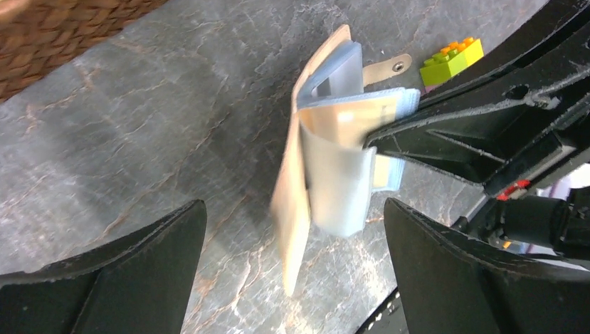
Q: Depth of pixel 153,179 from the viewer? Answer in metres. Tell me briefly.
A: Around 0.185 metres.
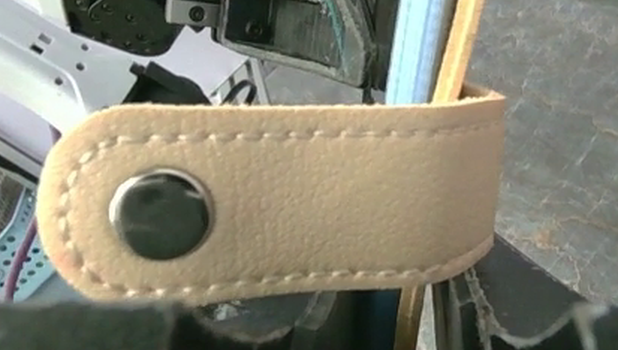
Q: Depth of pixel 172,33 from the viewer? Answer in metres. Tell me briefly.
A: Around 0.359 metres.
